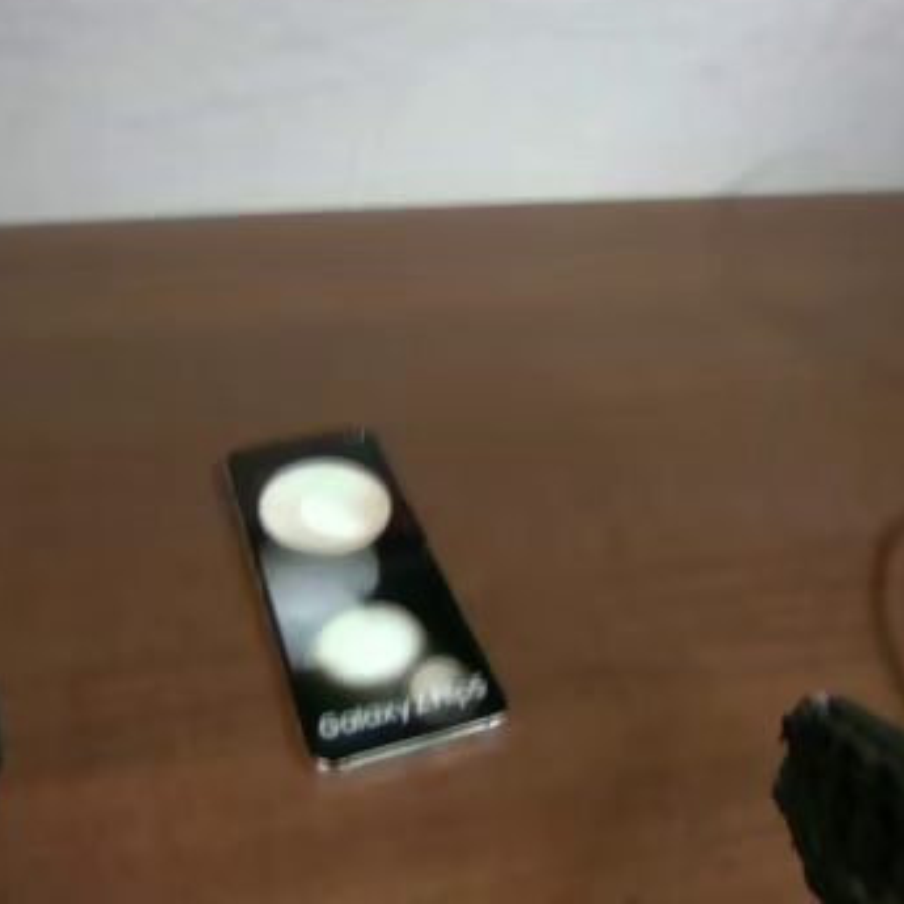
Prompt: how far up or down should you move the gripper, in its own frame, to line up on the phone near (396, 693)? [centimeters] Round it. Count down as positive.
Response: 14

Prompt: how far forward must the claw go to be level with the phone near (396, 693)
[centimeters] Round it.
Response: 16

